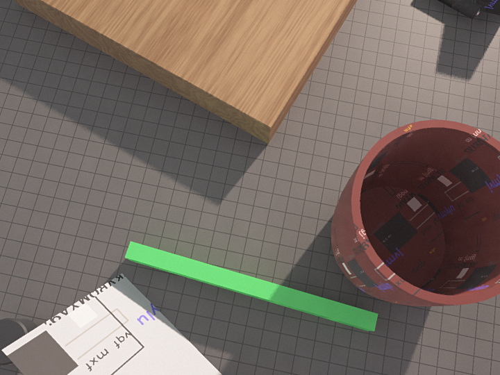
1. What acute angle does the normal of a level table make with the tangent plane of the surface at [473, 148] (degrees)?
0°
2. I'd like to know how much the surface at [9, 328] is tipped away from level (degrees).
0°
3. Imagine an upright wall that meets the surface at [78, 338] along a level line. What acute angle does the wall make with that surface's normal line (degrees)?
47°
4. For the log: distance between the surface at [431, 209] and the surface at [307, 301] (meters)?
0.106 m
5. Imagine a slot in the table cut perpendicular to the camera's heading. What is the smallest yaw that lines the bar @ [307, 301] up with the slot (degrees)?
16°
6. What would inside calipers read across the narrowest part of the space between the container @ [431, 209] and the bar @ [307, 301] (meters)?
0.009 m
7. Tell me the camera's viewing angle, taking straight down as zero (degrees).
15°
